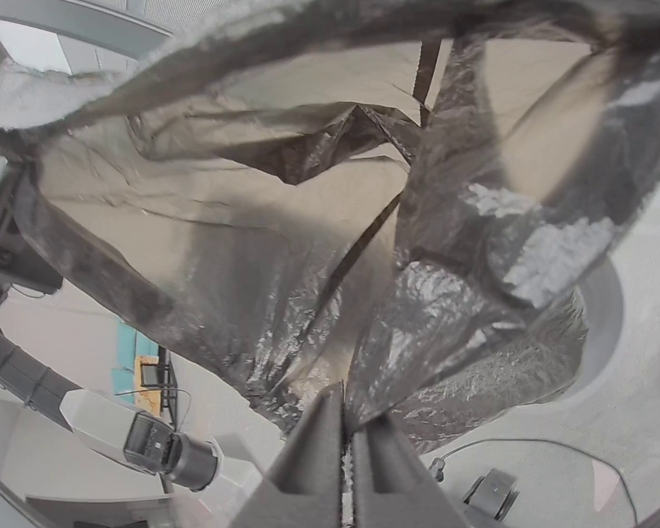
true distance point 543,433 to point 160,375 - 3.51 m
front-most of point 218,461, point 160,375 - point 218,461
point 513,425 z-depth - 0.42 m
